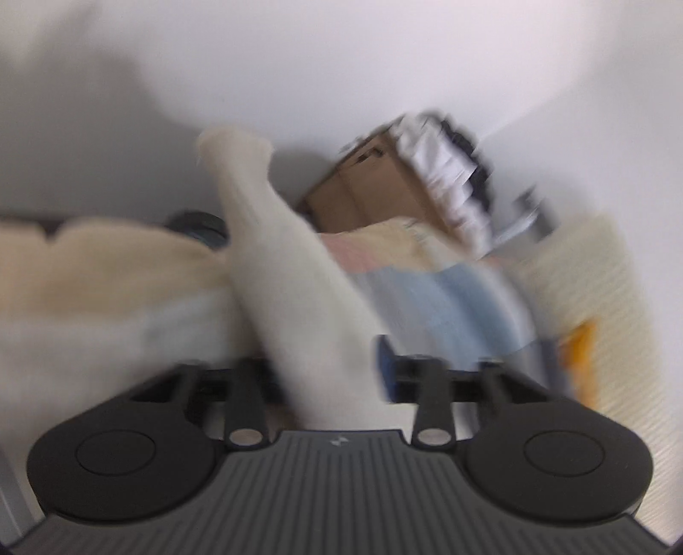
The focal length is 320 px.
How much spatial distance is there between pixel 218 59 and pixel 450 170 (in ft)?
1.798

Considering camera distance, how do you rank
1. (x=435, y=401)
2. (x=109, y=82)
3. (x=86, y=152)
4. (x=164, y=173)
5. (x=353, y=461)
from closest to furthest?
(x=353, y=461) < (x=435, y=401) < (x=109, y=82) < (x=86, y=152) < (x=164, y=173)

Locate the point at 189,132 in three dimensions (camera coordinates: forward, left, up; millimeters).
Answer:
(538, 300, 265)

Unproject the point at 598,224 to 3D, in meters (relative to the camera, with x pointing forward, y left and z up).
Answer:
(0.796, -0.846, 0.143)

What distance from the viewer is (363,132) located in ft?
2.529

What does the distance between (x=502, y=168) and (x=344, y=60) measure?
778 millimetres

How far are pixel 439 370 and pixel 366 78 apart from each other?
0.661m

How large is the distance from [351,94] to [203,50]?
34.2cm

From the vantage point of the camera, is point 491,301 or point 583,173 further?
point 583,173

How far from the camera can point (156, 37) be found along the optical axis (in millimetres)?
318

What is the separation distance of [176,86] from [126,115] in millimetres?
105

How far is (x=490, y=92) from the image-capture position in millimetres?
775

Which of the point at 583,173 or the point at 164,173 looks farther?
the point at 583,173

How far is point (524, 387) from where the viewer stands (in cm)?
7.7

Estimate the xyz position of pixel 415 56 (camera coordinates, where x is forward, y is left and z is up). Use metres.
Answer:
(0.568, -0.160, 0.457)

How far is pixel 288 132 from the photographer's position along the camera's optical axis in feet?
2.191

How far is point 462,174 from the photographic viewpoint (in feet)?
2.334

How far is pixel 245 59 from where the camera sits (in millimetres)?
440

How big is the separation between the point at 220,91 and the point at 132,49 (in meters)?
0.194

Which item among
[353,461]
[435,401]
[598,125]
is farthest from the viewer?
[598,125]

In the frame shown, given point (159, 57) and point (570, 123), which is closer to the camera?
point (159, 57)

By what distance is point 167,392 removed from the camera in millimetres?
78

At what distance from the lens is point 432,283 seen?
40.2 centimetres
